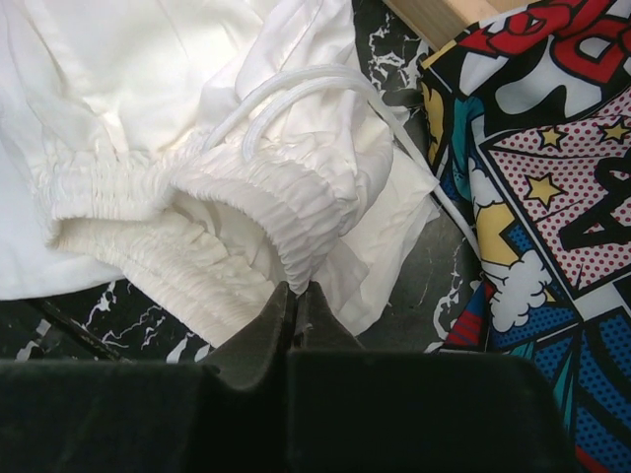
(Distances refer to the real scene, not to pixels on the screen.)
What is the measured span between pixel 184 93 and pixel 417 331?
20.1 cm

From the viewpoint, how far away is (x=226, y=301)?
18.5 centimetres

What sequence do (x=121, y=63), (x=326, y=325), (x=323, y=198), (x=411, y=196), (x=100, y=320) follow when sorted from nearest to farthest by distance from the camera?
(x=326, y=325)
(x=323, y=198)
(x=121, y=63)
(x=411, y=196)
(x=100, y=320)

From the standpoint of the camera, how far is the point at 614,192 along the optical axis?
0.724 ft

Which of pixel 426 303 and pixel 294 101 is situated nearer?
pixel 294 101

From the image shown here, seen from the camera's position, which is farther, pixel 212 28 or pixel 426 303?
pixel 426 303

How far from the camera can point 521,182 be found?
243mm

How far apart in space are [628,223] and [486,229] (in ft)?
0.229

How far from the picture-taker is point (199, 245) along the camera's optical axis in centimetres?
19.4

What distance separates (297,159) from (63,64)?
0.160 m

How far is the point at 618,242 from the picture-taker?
22.1cm

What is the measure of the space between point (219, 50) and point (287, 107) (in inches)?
3.41

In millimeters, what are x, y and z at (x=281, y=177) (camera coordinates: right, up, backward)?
(-11, 19, -139)

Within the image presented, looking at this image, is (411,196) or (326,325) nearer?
(326,325)

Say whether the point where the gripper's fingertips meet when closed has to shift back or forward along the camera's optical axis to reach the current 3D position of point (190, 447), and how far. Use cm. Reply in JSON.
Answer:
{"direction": "back", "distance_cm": 11.5}

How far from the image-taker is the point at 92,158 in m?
0.229

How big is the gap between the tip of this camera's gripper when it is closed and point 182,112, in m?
0.126

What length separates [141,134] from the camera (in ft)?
0.744

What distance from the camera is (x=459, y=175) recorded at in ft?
0.873

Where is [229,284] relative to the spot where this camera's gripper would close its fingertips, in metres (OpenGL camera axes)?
(-0.032, -0.002, -0.038)

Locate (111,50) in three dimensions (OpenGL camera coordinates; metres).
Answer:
(-0.106, 0.097, -0.223)

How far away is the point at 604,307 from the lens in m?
0.221

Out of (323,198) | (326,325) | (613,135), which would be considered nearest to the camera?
(326,325)

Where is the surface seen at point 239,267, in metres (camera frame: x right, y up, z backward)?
(-0.033, -0.014, -0.188)

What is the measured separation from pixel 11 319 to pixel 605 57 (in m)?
0.411

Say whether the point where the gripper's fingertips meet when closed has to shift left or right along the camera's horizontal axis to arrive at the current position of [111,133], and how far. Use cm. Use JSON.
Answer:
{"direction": "left", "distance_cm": 10.4}

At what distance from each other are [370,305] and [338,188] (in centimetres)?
13.4
